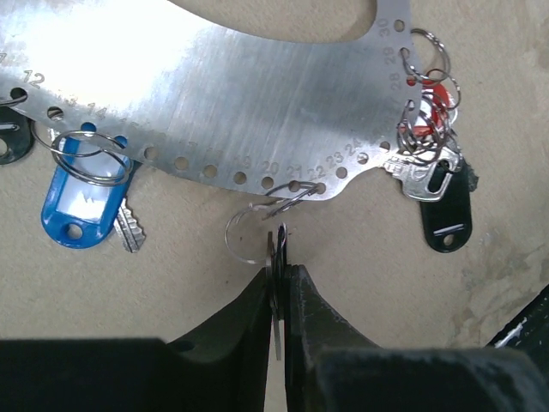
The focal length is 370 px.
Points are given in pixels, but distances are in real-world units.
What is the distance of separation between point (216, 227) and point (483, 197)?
122 millimetres

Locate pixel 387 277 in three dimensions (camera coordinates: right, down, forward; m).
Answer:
(0.053, 0.033, 0.168)

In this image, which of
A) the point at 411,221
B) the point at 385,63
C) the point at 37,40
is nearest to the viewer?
the point at 37,40

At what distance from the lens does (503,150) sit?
0.159 m

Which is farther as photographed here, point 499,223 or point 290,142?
point 499,223

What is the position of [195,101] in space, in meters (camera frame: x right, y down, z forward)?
(-0.026, -0.034, 0.124)

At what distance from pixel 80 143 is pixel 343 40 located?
3.86 inches

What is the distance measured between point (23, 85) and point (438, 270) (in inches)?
6.94

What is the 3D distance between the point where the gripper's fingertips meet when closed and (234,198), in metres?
0.034

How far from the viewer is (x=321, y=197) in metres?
0.138

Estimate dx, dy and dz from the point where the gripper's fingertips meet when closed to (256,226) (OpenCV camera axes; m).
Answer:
(-0.011, -0.017, 0.002)

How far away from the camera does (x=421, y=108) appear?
14.3 cm

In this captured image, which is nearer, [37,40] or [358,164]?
[37,40]

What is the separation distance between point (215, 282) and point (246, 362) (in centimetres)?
9.2

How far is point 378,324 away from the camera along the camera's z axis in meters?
0.174

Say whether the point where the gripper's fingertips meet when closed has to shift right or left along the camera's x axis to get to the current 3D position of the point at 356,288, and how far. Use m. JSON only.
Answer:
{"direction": "right", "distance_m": 0.034}

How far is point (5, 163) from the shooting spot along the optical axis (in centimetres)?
12.8

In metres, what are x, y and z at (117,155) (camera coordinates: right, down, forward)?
(-0.052, -0.017, 0.128)

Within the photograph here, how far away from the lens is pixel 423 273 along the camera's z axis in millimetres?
170

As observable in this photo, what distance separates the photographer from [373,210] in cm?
15.7

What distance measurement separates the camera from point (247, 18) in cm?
12.8

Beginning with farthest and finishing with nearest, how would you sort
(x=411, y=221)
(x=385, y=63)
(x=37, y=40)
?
(x=411, y=221) → (x=385, y=63) → (x=37, y=40)

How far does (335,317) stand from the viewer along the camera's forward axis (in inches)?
3.62

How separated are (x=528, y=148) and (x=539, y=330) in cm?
10.5

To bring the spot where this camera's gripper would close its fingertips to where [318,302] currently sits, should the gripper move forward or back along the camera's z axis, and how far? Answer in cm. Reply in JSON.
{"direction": "back", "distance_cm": 4.6}

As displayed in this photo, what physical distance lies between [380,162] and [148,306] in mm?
108
